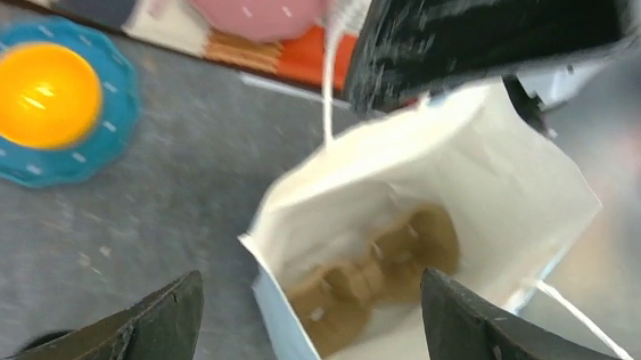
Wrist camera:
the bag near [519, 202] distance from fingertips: 266 mm
